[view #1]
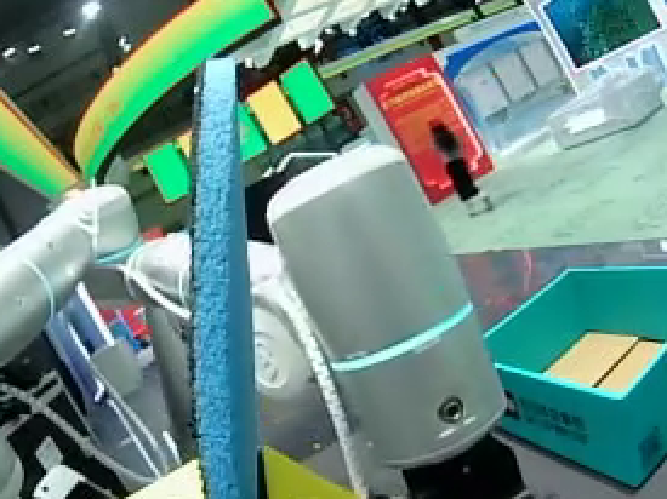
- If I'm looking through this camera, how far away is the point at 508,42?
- 7.52 m
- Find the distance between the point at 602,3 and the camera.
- 5.78 m
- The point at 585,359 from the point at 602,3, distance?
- 6.93 m
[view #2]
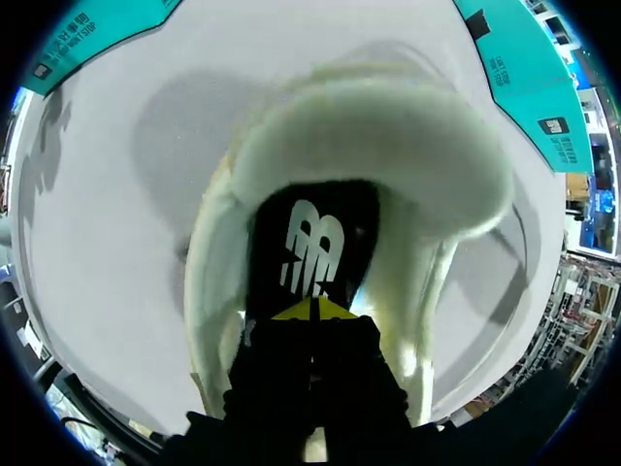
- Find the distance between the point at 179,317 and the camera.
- 0.13 m
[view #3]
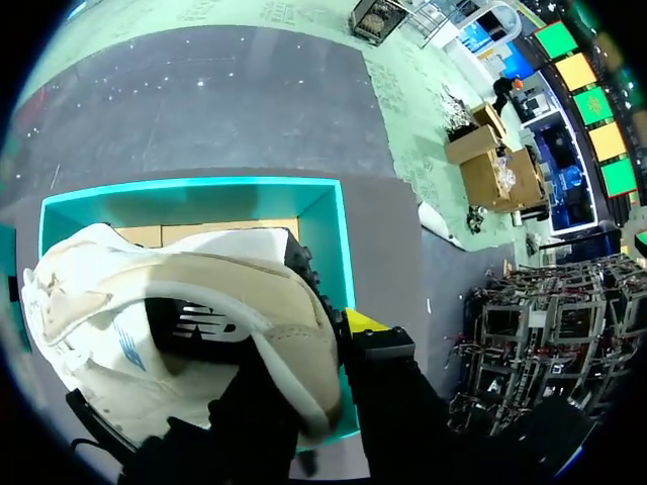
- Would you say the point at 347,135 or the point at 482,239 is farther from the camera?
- The point at 482,239
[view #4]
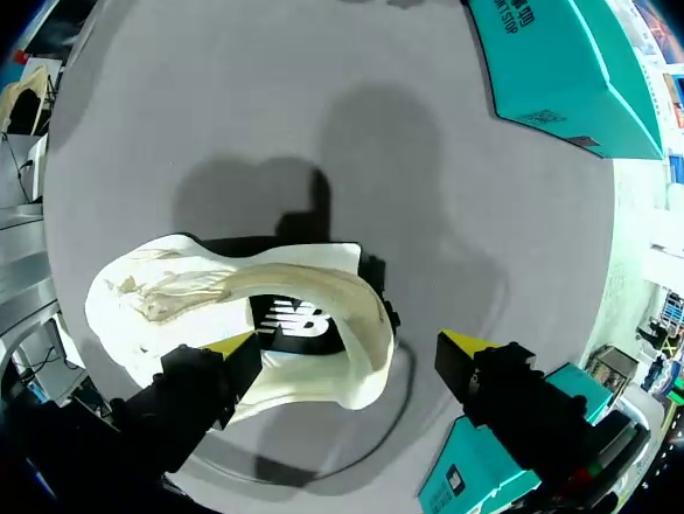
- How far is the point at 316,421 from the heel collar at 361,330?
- 0.22 m
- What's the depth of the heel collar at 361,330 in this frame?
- 0.12 m
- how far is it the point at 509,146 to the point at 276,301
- 0.27 m
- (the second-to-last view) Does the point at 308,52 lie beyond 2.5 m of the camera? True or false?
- False
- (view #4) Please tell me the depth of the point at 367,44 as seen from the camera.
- 0.17 m
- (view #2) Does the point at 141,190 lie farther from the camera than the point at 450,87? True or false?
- False
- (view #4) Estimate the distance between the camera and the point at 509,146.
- 0.20 m
